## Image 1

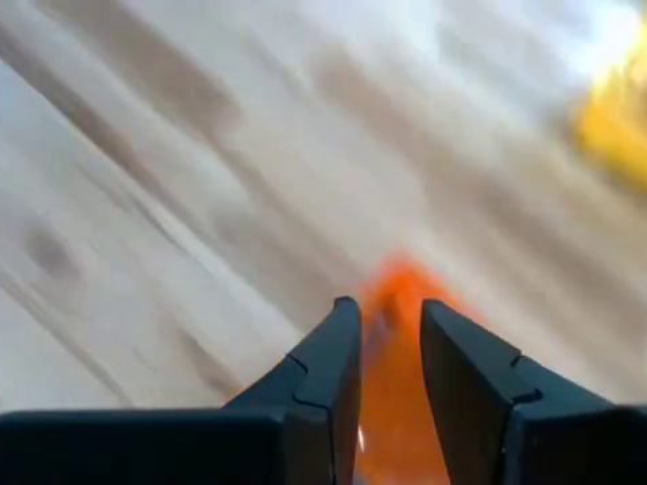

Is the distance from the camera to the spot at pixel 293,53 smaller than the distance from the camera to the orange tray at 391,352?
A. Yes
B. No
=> B
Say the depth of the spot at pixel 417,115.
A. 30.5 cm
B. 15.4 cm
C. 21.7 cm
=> A
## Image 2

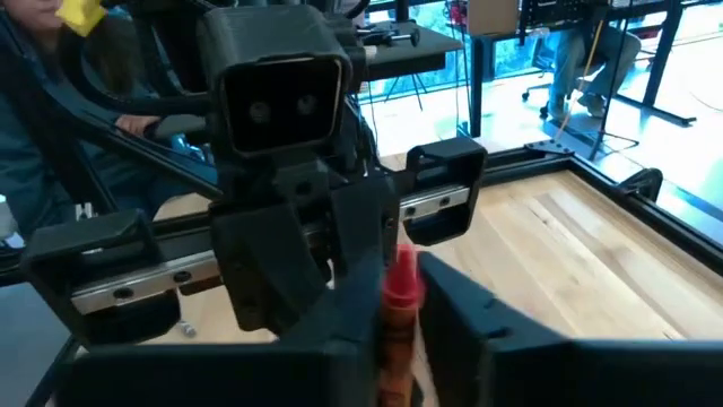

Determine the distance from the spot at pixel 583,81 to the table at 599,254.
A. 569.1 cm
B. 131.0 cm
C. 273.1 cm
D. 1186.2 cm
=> C
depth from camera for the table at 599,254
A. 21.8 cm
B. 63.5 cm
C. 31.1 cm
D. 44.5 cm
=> D
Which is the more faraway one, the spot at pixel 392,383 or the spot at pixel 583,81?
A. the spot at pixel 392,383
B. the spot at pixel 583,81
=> B
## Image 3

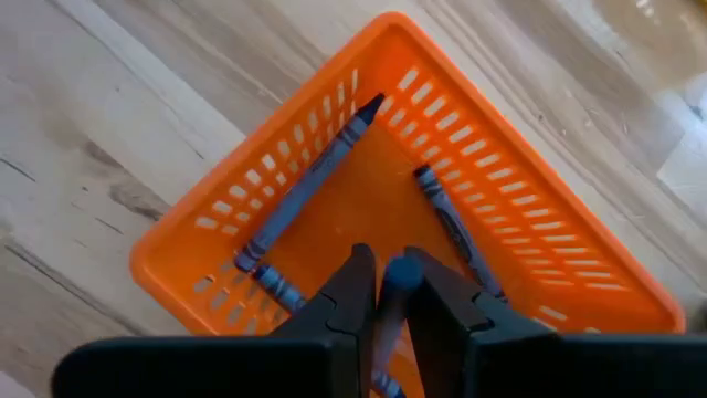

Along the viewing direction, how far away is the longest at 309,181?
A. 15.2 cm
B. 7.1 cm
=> A
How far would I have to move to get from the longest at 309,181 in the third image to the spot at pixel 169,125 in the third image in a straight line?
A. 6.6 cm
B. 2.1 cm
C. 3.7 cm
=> A
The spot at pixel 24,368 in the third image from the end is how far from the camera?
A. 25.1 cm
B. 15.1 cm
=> A
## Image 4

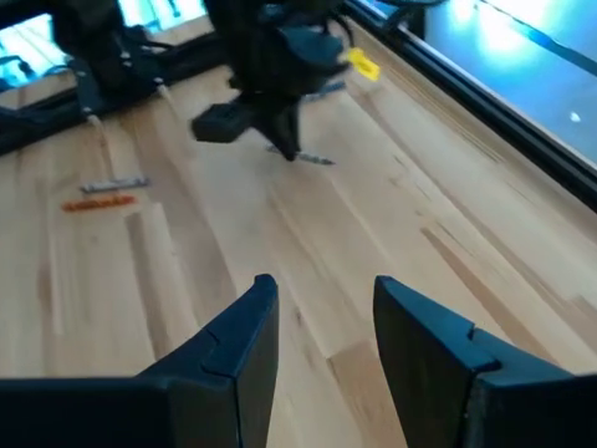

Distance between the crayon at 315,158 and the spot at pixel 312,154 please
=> 0.7 cm
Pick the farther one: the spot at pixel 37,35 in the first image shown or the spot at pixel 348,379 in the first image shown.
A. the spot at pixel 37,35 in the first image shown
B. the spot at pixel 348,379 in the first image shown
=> A
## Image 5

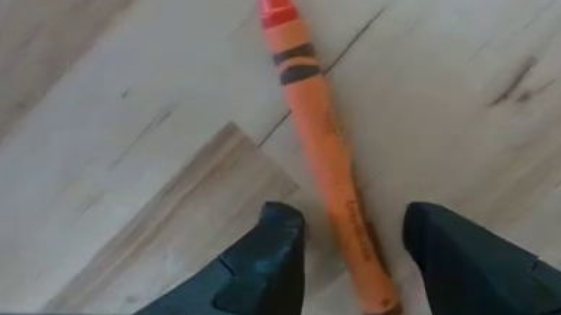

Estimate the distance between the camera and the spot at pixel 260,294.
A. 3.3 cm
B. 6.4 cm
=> B
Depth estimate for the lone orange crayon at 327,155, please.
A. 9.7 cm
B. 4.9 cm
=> A
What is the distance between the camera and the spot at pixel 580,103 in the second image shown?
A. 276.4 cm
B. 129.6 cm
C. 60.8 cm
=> A
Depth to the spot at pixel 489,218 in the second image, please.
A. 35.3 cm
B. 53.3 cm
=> B
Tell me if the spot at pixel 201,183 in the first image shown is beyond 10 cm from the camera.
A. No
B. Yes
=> B
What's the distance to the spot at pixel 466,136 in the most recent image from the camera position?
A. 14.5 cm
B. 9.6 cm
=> B
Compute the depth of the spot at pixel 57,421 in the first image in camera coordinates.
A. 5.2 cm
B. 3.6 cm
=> B
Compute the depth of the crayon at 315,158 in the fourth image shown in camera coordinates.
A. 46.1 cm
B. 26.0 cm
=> A
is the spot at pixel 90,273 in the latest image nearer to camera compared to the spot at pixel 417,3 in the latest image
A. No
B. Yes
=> A
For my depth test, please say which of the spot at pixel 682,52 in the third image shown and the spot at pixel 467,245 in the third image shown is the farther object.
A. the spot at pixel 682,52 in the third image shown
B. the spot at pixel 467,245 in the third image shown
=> A
